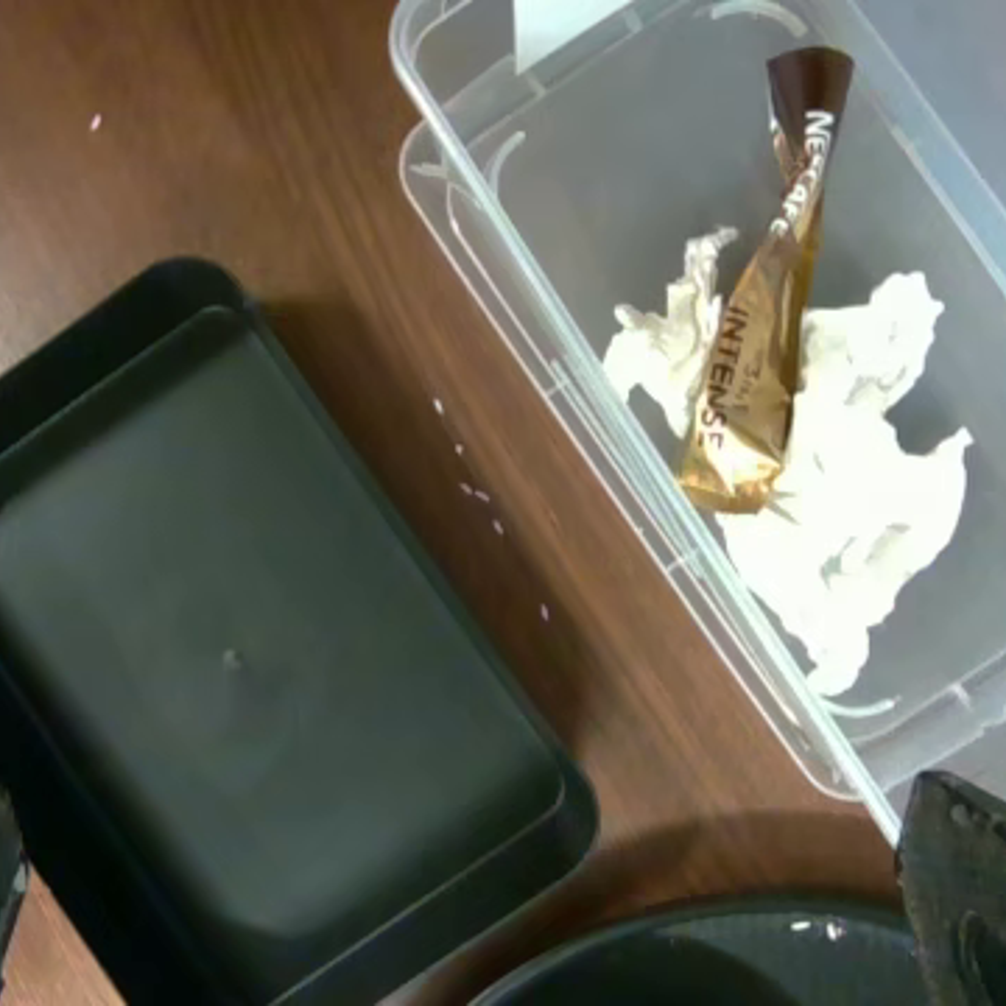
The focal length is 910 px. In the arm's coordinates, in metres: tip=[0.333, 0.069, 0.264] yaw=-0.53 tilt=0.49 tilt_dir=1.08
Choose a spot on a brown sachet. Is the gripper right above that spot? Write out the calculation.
Brown sachet: pixel (730, 465)
Where the gripper would land: (478, 614)
Gap right in the picture: about 0.092 m
Gap up in the picture: about 0.059 m
Picture right, in the arm's axes = (cos(yaw), sin(yaw)) = (cos(-0.53), sin(-0.53)) = (0.863, -0.506)
Picture up, in the arm's axes = (-sin(yaw), cos(yaw)) = (0.506, 0.863)
Move = gap right * picture right + gap up * picture up = 0.092 * (0.863, -0.506) + 0.059 * (0.506, 0.863) = (0.109, 0.004) m
New position = tip + move = (0.333, 0.069) + (0.109, 0.004) = (0.442, 0.073) m
Length of the move = sqrt(0.109^2 + 0.004^2) = 0.109 m
Lined up (within 0.02 m)? 0.109 >= 0.02, so no
